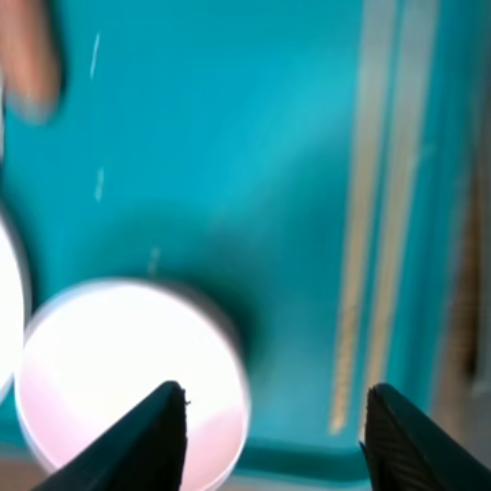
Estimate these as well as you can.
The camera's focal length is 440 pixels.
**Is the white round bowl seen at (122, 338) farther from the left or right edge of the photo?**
right

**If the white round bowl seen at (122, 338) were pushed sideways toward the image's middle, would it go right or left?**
right

